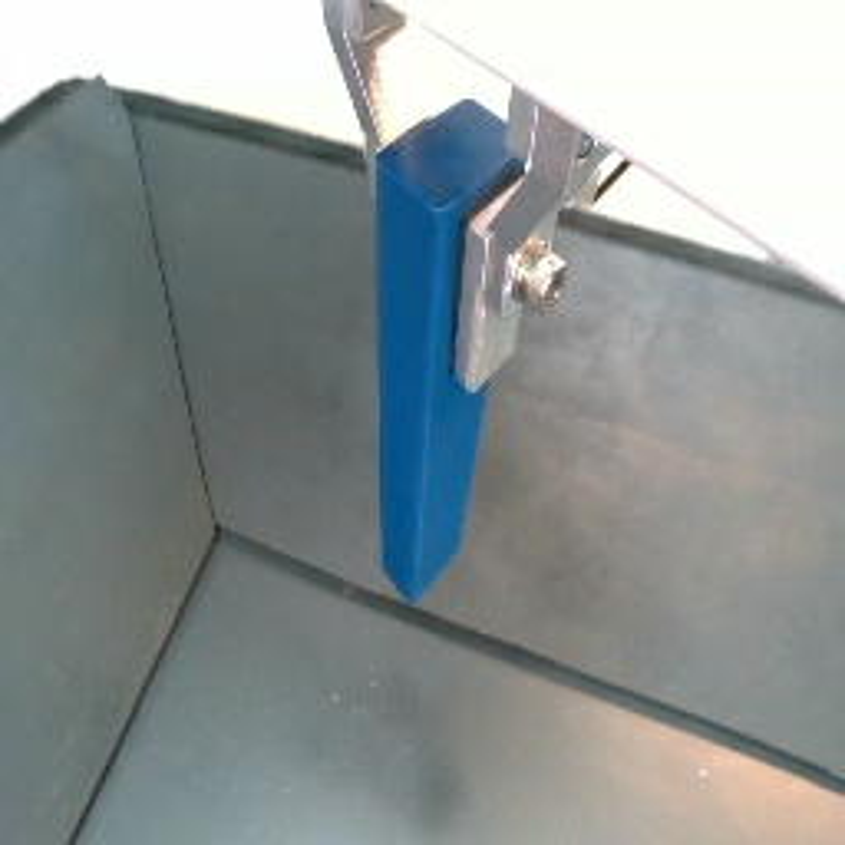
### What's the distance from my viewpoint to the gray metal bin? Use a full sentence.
The z-distance from the camera to the gray metal bin is 12.5 inches.

